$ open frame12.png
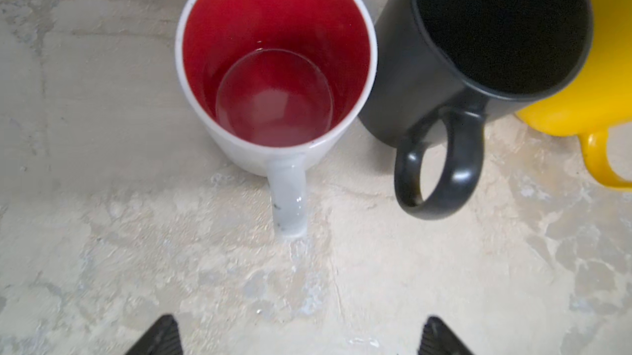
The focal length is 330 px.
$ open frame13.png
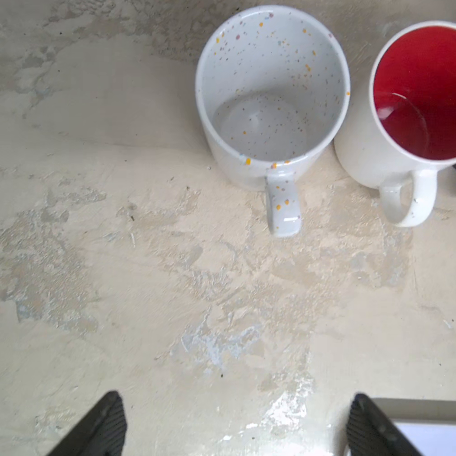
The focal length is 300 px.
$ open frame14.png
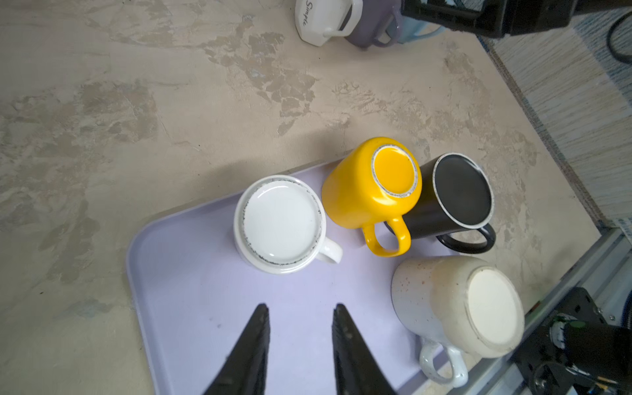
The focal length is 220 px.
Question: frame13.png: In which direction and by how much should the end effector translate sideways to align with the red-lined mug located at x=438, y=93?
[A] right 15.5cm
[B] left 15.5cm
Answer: [A]

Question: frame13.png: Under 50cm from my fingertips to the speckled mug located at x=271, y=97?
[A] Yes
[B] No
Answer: [A]

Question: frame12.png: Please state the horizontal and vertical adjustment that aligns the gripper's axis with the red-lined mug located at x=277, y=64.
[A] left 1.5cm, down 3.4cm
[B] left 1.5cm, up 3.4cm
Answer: [B]

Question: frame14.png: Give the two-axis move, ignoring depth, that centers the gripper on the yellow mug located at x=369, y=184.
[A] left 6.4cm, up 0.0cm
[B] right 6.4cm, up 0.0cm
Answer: [B]

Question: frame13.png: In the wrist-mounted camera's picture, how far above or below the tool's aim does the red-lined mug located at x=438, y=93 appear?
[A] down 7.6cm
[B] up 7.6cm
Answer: [B]

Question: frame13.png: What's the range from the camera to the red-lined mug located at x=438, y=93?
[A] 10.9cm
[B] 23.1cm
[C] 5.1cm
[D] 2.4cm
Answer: [B]

